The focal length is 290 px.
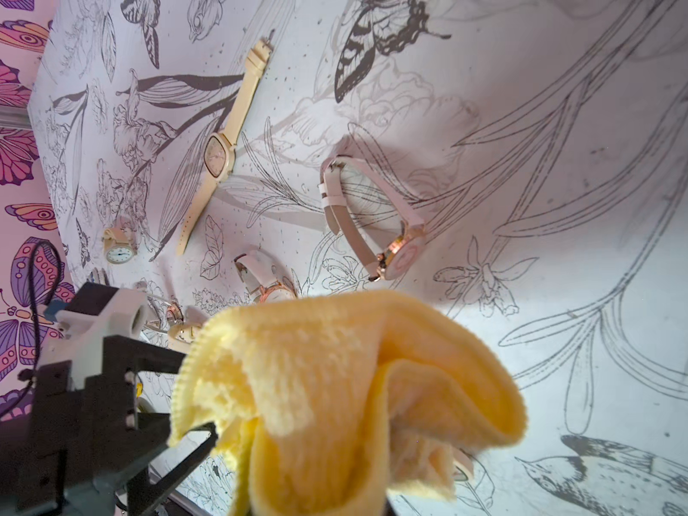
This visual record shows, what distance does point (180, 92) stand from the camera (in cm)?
26.1

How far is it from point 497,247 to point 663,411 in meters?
0.084

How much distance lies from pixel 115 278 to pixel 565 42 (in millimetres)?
558

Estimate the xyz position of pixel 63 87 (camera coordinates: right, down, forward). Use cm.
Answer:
(-44.8, -25.3, 42.0)

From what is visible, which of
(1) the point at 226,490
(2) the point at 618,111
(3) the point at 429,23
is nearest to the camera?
(2) the point at 618,111

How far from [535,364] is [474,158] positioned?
0.098m

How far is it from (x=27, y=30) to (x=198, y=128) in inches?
19.13

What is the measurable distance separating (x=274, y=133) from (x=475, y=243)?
0.499 feet

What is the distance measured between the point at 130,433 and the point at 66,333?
0.111 meters

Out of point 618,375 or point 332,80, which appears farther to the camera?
point 332,80

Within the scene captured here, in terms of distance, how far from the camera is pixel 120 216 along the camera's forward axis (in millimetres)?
381

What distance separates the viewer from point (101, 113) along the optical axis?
360 millimetres

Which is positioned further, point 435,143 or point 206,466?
point 206,466

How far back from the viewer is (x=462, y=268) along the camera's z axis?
0.159 metres

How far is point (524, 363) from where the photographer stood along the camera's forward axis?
15.2cm

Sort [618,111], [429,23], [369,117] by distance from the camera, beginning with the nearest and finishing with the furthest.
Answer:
[618,111] → [429,23] → [369,117]

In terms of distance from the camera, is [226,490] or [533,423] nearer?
[533,423]

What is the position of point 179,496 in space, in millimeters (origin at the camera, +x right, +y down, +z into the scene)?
(-257, 345, 434)

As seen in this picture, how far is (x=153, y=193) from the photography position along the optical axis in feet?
1.054

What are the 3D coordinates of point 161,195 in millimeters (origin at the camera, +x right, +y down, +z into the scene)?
(-208, -67, 311)

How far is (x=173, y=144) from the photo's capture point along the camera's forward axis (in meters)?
0.281

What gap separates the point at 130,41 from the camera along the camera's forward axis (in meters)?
0.293

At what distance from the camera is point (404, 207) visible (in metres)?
0.153
